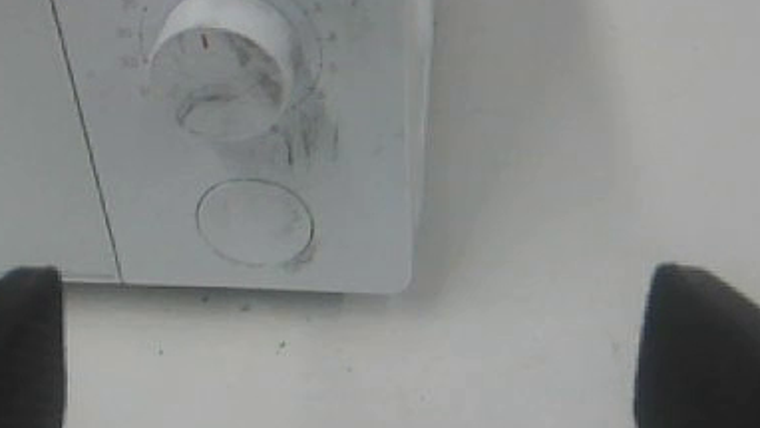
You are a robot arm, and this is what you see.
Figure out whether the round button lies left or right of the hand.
left
